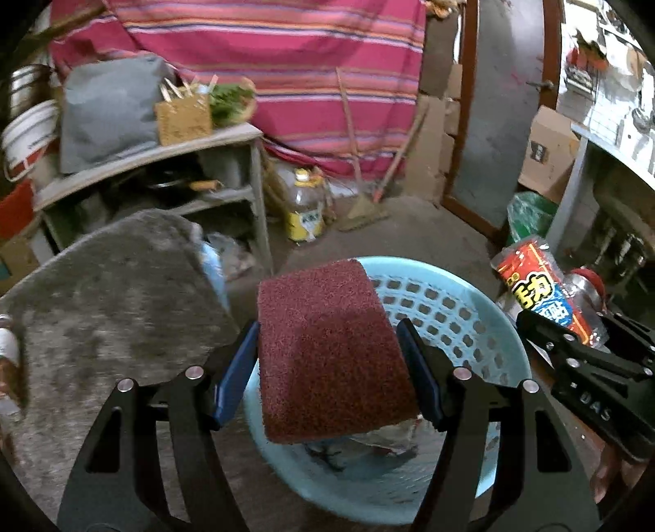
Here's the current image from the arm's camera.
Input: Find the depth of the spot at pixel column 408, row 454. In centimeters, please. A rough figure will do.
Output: That's 26 cm.
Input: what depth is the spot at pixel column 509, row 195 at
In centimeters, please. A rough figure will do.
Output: 106 cm or so.
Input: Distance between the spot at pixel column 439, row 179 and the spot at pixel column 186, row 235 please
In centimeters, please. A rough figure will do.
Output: roughly 148 cm
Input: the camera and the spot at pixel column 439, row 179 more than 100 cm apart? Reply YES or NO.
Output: YES.
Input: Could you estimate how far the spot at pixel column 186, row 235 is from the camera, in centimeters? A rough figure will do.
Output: Somewhere near 38 cm.
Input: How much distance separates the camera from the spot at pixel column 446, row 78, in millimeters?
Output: Estimated at 1065 mm.
